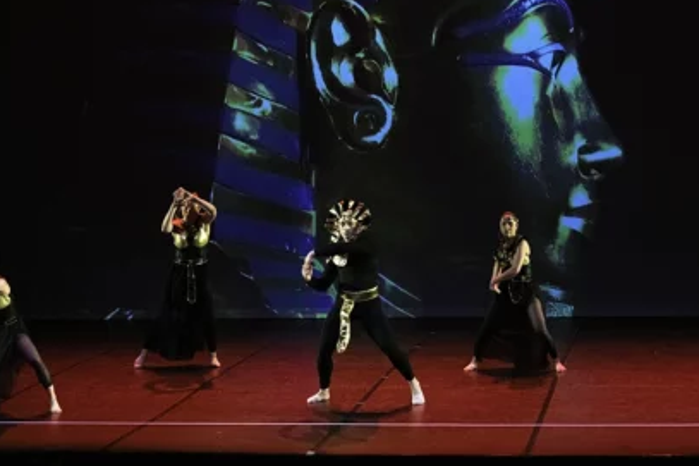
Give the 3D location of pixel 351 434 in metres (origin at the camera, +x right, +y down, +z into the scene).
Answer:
(0.01, 1.11, 8.25)

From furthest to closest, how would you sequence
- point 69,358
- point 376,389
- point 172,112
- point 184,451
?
point 172,112
point 69,358
point 376,389
point 184,451

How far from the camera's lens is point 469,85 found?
13385 millimetres

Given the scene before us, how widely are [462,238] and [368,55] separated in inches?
73.3

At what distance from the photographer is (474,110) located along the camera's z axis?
13402mm

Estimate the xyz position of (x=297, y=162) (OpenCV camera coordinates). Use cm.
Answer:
(-47, -64, 1366)

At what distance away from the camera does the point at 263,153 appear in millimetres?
13614

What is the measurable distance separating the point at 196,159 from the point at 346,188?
1.40 m

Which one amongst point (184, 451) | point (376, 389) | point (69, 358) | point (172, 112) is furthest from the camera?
point (172, 112)

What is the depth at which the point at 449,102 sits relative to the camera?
1342 cm

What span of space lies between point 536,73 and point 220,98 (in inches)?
113

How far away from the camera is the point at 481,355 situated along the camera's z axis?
1072 cm

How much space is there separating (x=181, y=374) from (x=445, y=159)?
12.6ft

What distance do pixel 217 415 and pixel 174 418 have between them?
10.3 inches

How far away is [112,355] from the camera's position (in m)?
11.8

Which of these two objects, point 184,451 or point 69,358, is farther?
point 69,358

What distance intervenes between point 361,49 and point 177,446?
6.31 meters

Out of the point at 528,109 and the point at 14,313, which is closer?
the point at 14,313

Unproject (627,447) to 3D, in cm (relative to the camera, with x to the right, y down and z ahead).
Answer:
(144, 111, 771)

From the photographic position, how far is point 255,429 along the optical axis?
8474 millimetres

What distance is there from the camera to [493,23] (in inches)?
521

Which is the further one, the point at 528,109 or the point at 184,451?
the point at 528,109

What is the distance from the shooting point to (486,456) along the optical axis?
24.5ft
